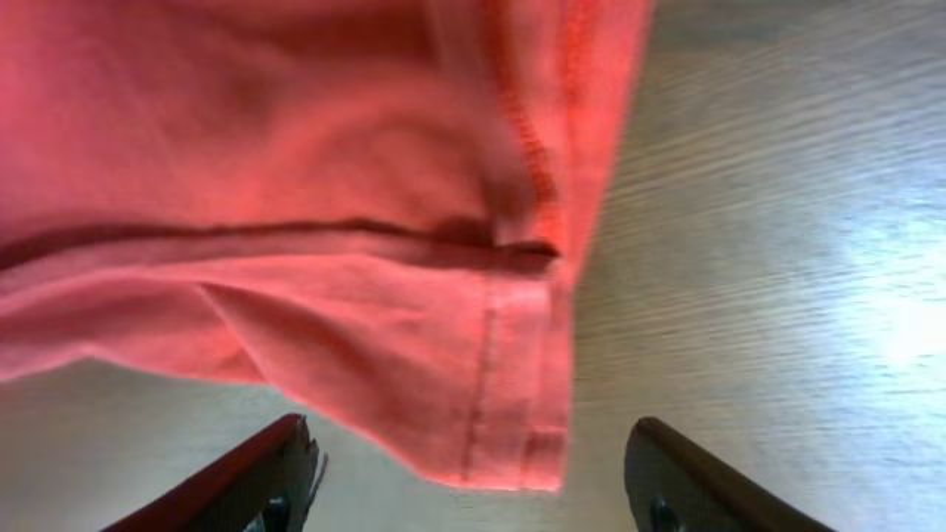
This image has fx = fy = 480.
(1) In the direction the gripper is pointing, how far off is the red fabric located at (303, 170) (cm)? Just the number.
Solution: 9.0
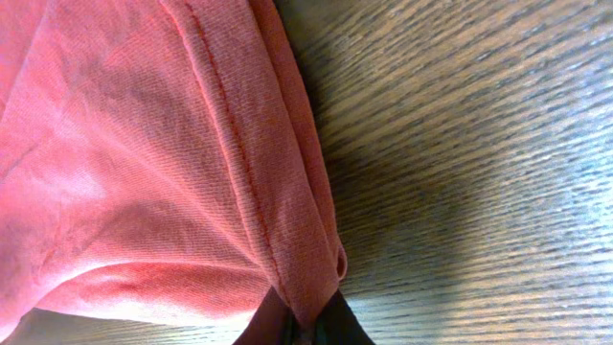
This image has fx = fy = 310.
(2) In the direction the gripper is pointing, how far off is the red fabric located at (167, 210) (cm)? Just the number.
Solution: 1.7
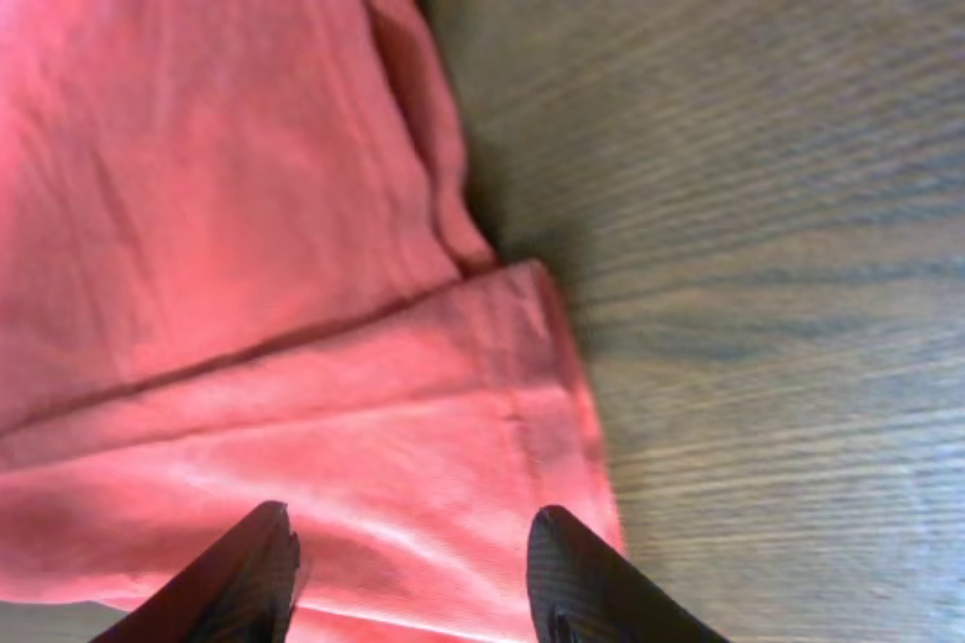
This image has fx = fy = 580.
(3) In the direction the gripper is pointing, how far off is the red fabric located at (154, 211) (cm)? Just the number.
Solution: 12.2
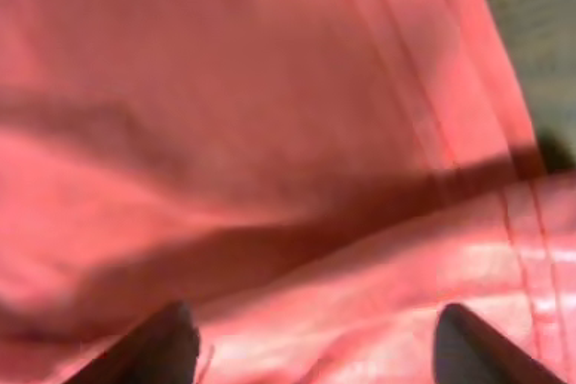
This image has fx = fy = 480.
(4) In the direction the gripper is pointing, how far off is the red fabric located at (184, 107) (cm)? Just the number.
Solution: 6.8
